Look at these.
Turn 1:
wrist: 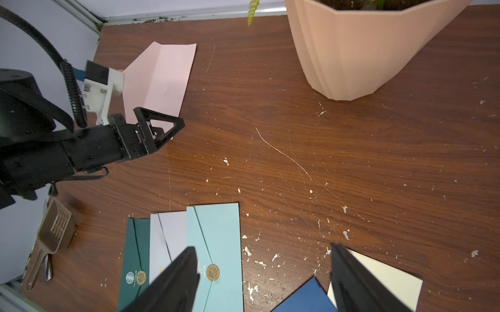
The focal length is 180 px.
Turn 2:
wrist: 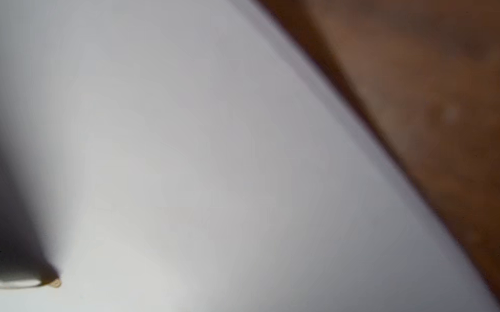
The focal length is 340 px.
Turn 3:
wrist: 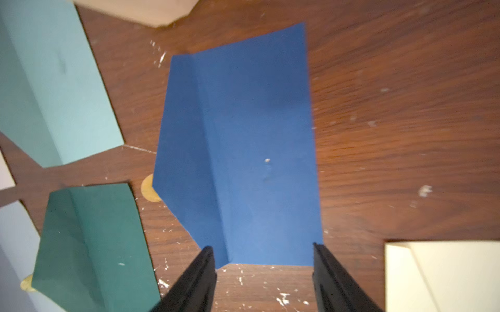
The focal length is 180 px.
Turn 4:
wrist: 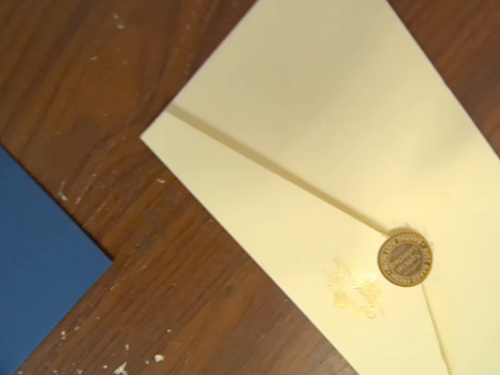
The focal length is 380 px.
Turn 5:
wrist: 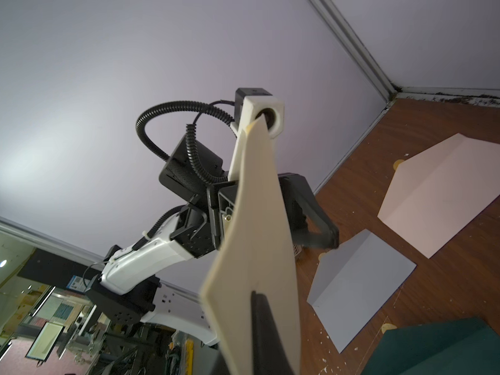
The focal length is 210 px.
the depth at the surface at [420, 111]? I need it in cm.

62.8 cm.

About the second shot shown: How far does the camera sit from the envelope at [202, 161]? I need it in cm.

5.2 cm.

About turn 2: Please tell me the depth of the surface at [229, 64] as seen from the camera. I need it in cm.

4.7 cm.

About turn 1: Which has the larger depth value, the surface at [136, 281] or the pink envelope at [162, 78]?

The pink envelope at [162, 78].

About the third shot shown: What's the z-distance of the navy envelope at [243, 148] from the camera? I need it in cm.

18.7 cm.

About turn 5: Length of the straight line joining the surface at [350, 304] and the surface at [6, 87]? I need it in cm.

97.4 cm.

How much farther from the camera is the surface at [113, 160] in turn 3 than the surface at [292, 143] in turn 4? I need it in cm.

5.9 cm.

